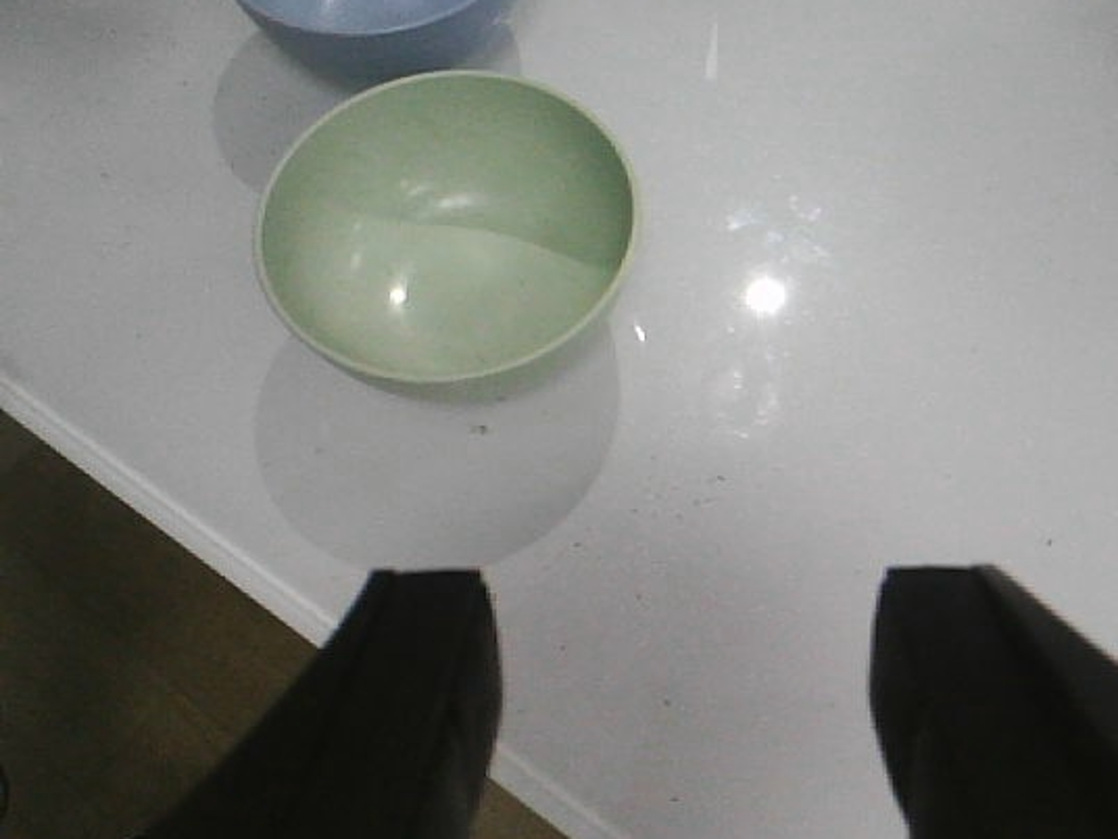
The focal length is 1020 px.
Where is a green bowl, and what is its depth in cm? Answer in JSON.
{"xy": [447, 230], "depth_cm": 41.9}
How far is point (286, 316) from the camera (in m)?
0.34
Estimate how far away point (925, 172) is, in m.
0.45
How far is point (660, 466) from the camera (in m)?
0.38
